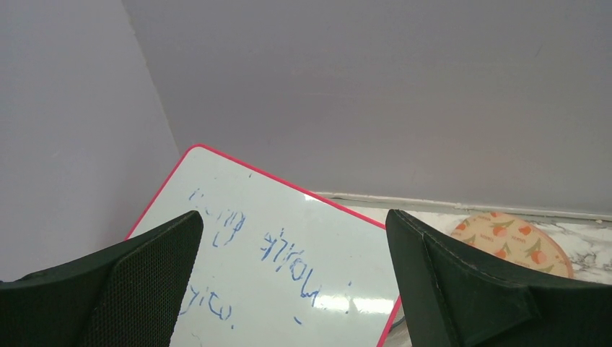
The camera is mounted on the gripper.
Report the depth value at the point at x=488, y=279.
About 0.068 meters.
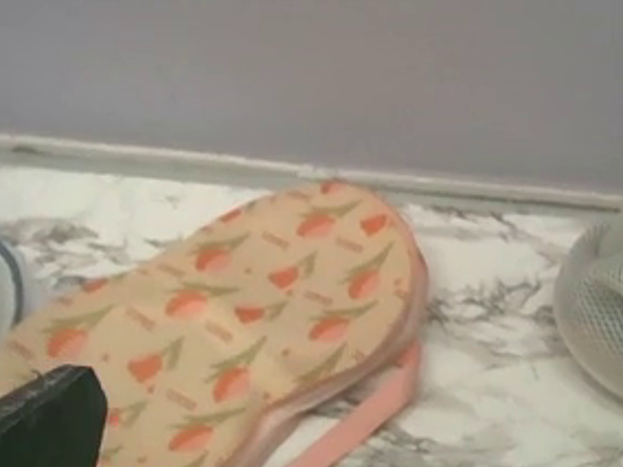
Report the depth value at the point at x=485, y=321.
About 0.677 meters.
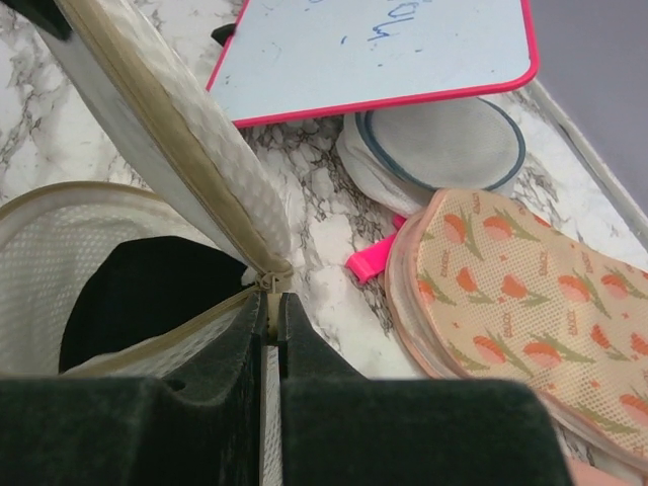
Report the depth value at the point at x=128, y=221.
About 0.222 meters.
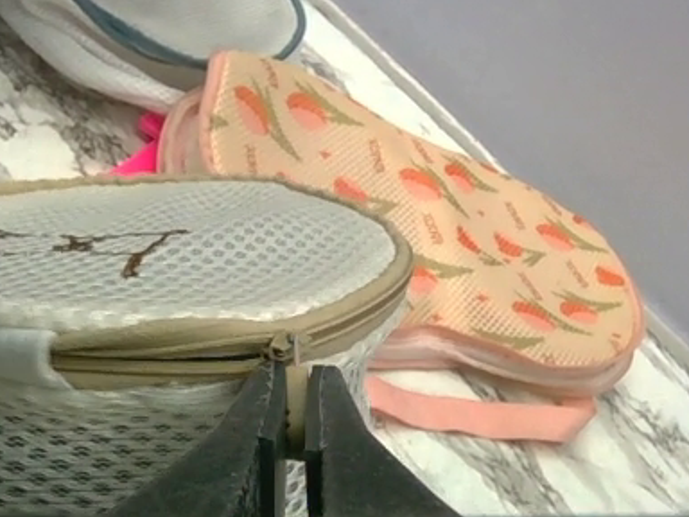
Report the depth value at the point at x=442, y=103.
About 0.672 meters.
